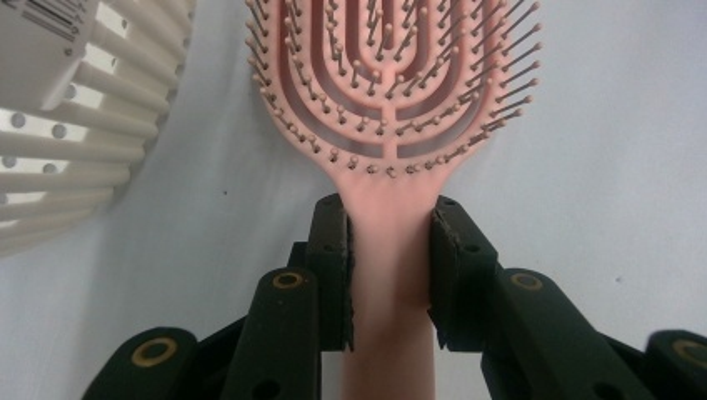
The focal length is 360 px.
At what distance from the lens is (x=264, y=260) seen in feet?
0.388

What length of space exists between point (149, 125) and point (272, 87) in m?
0.044

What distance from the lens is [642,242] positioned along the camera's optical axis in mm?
118

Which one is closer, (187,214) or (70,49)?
(70,49)

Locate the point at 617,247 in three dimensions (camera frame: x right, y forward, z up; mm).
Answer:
(87, 118, -16)

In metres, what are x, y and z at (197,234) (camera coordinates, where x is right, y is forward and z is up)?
(-0.051, 0.118, -0.011)

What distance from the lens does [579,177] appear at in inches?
4.62

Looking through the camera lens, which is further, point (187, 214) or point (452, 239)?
point (187, 214)

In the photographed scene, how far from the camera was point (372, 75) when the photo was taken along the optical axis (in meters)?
0.083

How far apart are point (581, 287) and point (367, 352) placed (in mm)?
82

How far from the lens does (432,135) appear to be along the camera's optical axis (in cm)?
8.2

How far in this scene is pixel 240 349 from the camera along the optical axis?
0.052m

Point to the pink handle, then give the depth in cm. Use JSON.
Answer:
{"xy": [392, 275], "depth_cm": 8.1}

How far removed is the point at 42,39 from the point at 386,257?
7.4 cm

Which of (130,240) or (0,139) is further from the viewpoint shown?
(130,240)

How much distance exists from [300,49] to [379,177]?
35mm

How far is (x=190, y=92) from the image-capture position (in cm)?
11.5

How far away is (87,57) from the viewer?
0.071m
